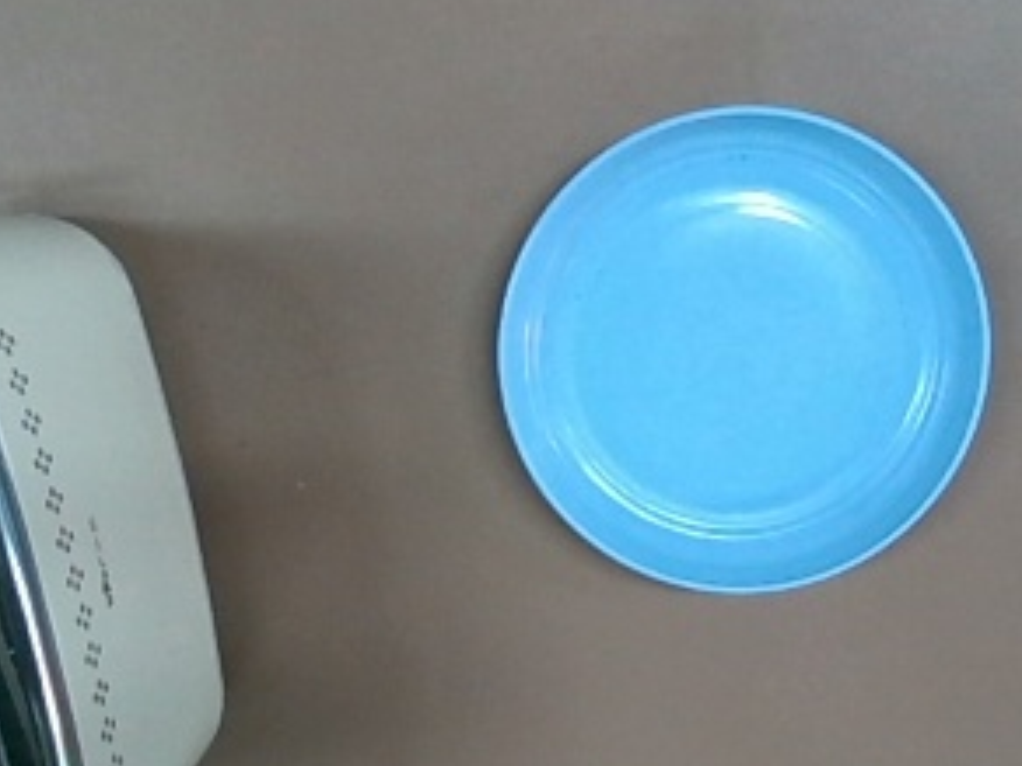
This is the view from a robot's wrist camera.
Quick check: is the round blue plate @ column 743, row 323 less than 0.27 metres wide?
yes
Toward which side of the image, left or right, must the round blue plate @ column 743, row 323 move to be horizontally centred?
left
